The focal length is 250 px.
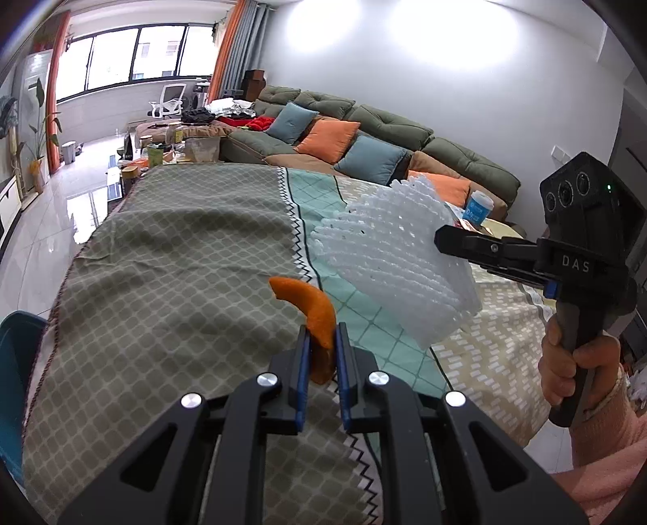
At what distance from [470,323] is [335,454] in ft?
0.61

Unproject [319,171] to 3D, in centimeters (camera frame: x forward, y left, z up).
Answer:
(145.0, 3.6, 59.5)

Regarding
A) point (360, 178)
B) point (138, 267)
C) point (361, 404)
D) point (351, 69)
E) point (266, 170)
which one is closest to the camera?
point (361, 404)

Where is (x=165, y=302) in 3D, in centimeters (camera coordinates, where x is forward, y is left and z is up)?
(14.0, 10.5, -2.3)

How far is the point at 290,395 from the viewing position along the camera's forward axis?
0.07 m

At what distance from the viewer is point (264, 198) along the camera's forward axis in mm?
277

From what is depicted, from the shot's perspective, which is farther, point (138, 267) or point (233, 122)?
point (233, 122)

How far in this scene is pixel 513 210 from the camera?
1285 millimetres

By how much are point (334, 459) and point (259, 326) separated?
0.09m

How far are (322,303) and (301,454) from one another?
84mm

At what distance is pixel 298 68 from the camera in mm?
2136

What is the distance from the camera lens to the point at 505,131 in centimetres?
114.8

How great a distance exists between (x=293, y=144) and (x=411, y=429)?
2100 millimetres

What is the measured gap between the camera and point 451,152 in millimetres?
1318

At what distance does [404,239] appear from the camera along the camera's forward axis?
166 millimetres

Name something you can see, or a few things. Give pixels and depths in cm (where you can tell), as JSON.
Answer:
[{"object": "white foam fruit net", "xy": [396, 259]}, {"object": "blue cup", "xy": [479, 208], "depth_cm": 45.9}, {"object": "patterned tablecloth", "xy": [170, 259], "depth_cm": 17.3}]

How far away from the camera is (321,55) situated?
6.221ft

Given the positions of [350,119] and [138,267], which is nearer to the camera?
[138,267]
